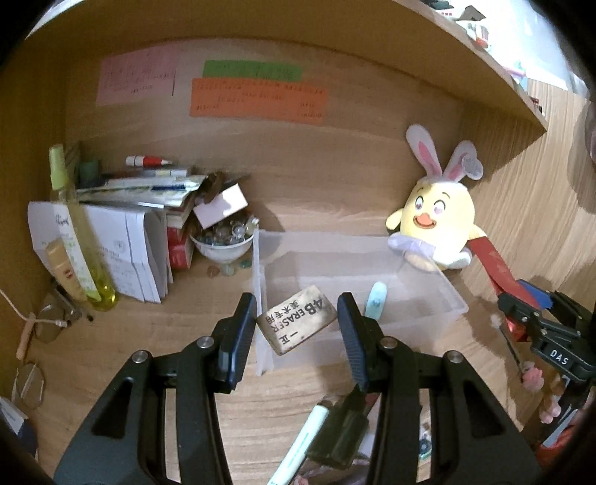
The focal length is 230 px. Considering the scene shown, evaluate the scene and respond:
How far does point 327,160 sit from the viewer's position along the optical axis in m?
0.37

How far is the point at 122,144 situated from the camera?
26.5 centimetres

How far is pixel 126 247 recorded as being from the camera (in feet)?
0.67

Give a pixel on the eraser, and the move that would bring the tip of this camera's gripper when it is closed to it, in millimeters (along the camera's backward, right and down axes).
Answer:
(298, 322), offset (12, 1, 9)

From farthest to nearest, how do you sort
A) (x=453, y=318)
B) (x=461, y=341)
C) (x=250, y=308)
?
1. (x=461, y=341)
2. (x=453, y=318)
3. (x=250, y=308)

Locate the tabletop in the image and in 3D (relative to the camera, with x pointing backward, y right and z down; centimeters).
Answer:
(149, 335), at (-21.5, -17.8, 11.3)

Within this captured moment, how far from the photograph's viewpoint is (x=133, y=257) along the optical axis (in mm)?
211

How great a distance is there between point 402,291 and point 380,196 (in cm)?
19.7

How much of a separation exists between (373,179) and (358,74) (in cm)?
20.2

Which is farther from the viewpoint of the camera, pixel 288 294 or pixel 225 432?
pixel 288 294

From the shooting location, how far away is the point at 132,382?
0.160 feet

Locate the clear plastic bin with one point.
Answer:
(428, 298)

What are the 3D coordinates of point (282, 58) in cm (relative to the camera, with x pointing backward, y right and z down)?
(-25.9, -2.3, -27.2)

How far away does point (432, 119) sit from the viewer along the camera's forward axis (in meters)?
0.35

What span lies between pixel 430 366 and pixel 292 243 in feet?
0.85

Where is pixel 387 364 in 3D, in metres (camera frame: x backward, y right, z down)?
(-0.066, 0.031, 0.043)

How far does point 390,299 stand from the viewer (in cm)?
33.0

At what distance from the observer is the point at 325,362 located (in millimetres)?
226

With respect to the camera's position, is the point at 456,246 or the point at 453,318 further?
the point at 456,246

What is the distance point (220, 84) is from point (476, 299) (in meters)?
0.60
